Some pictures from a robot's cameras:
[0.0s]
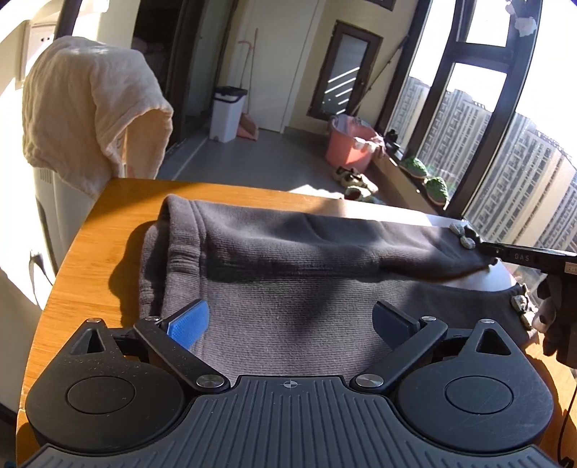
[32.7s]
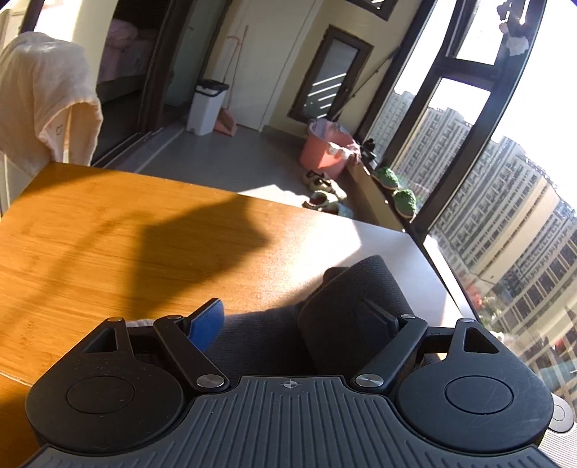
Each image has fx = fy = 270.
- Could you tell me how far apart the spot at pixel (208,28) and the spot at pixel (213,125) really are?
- ~34.1 inches
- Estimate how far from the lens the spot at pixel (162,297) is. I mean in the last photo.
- ~7.5 inches
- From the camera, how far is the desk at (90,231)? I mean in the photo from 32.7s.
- ~8.0 inches
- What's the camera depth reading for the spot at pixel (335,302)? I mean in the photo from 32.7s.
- ~6.2 inches
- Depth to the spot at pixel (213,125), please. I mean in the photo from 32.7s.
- ~73.4 inches
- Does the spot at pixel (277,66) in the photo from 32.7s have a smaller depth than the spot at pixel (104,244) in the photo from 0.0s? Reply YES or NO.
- NO
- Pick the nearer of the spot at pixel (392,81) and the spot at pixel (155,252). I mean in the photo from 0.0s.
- the spot at pixel (155,252)
